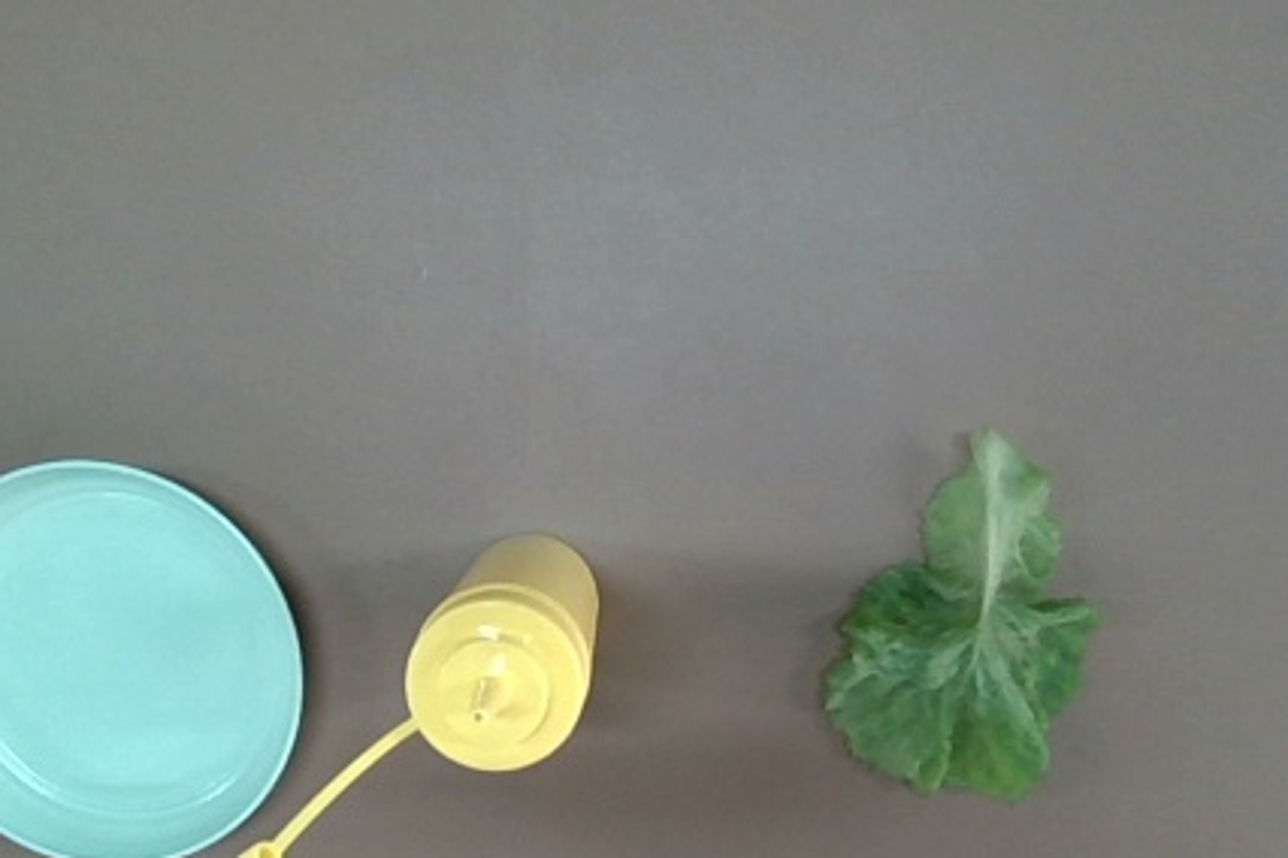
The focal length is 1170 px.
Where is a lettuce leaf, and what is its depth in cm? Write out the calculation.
Pixel: (953, 675)
Opposite edges: (910, 787), (1030, 464)
Apparent size = sqrt((1030 - 910)**2 + (787 - 464)**2) = 345 px
True size ~ 16.1 cm
Distance from the camera = focal length * true size / apparent size = 1170 * 16.1 / 345 = 54.6 cm
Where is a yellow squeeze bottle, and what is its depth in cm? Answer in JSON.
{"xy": [503, 654], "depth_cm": 38.9}
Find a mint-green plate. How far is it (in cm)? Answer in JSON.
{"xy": [101, 690], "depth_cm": 57.5}
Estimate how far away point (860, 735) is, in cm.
56.0
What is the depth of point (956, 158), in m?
0.513
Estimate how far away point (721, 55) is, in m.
0.510
